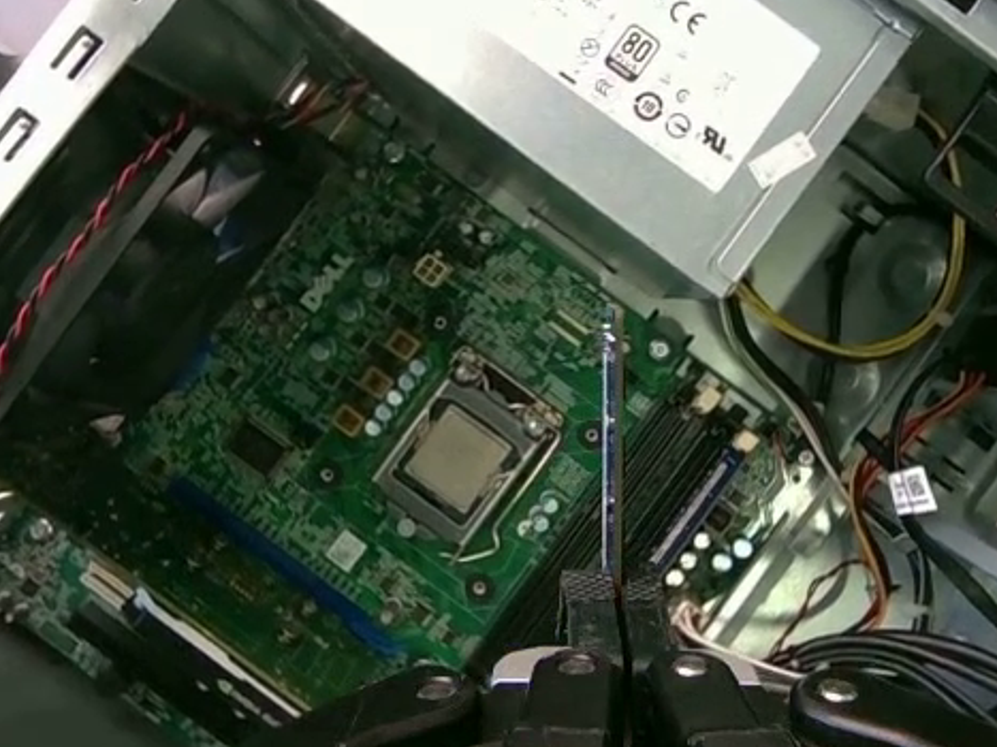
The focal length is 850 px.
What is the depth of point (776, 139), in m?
0.20
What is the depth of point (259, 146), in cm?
24.0
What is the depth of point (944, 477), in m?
0.34
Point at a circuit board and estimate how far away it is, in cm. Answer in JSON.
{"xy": [404, 310], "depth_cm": 33.7}
